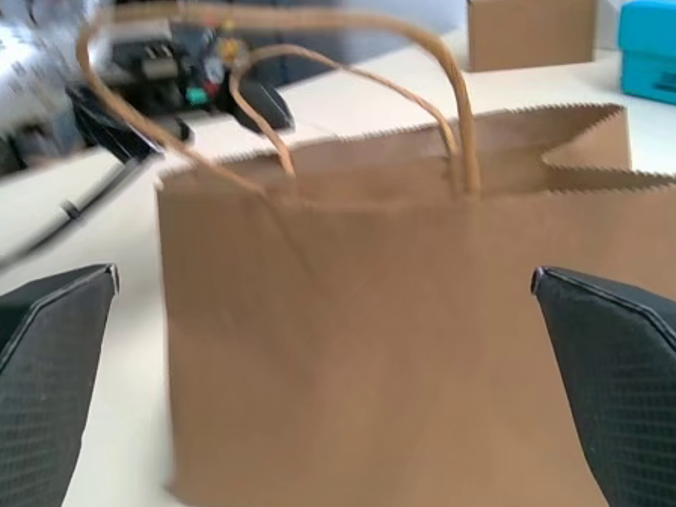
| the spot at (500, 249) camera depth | 7 inches |
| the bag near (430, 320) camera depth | 8 inches |
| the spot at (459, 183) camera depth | 8 inches |
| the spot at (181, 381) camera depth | 9 inches |
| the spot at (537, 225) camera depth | 7 inches |
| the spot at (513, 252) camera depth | 7 inches |
